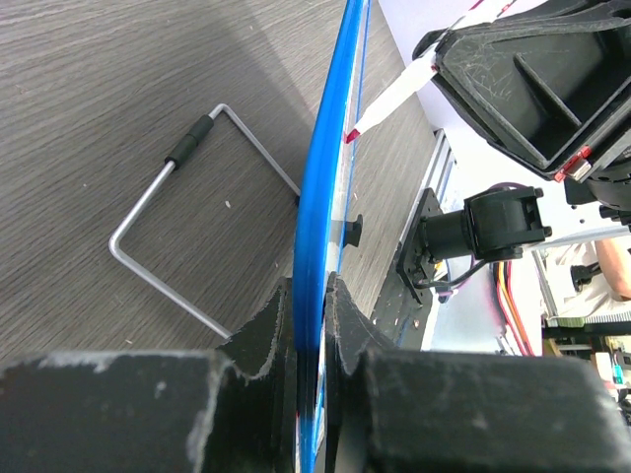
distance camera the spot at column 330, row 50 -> approximately 45.1 centimetres
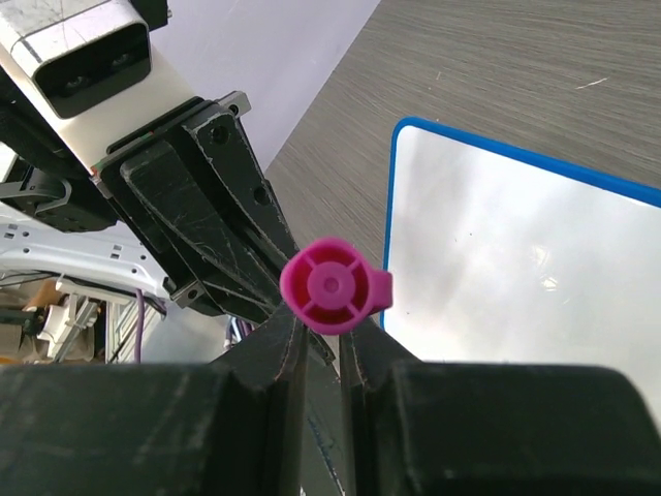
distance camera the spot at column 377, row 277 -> approximately 8.0 centimetres
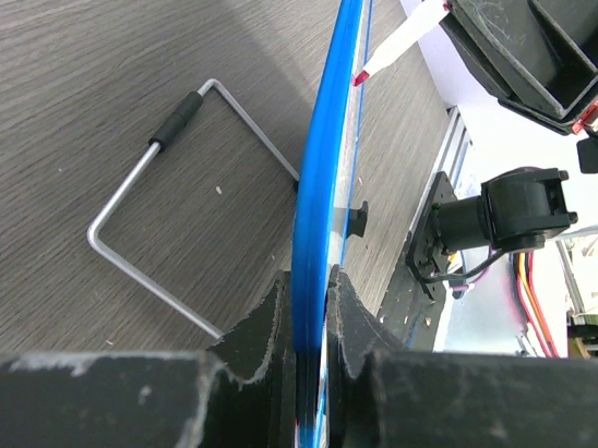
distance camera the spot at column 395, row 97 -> approximately 53.8 centimetres
